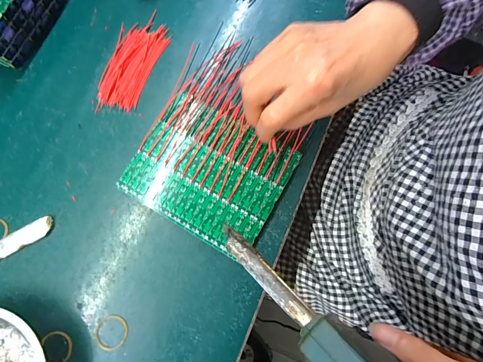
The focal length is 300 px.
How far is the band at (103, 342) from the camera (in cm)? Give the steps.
Endpoints: (111, 314), (111, 351)
Real size ~ 3.6 cm
Size in pixels = 351 - 314 = 37 px
Depth = focal length * real size / size in pixels = 300 * 3.6 / 37 = 29.2 cm
